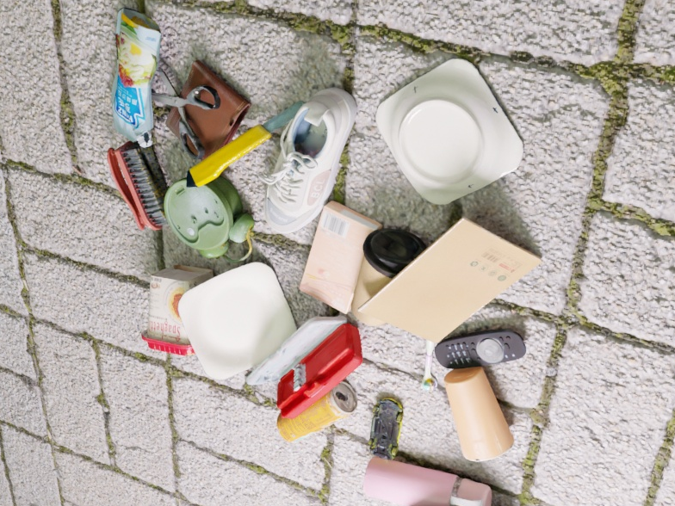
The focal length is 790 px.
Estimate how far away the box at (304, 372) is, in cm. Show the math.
Edge pixels: (276, 402), (357, 328)
Real span parallel to the image plane ≈ 17.1 cm
Apparent span = √((357 − 276)² + (402 − 328)²) = 110 px
Distance from the camera = focal length × real span / apparent span = 790 × 17.1 / 110 = 122.8 cm
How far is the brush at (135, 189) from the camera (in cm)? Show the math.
Edge pixels: (125, 142), (159, 230)
Real span parallel to the image plane ≈ 14.8 cm
Apparent span = √((159 − 125)² + (230 − 142)²) = 94 px
Distance from the camera = focal length × real span / apparent span = 790 × 14.8 / 94 = 124.4 cm
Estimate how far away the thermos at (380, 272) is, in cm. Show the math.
Edge pixels: (407, 230), (356, 319)
Real span parallel to the image plane ≈ 14.3 cm
Apparent span = √((407 − 356)² + (319 − 230)²) = 103 px
Distance from the camera = focal length × real span / apparent span = 790 × 14.3 / 103 = 109.7 cm
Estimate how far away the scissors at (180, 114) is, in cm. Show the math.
Edge pixels: (160, 58), (202, 158)
Real span parallel to the image plane ≈ 15.7 cm
Apparent span = √((202 − 160)² + (158 − 58)²) = 108 px
Distance from the camera = focal length × real span / apparent span = 790 × 15.7 / 108 = 114.8 cm
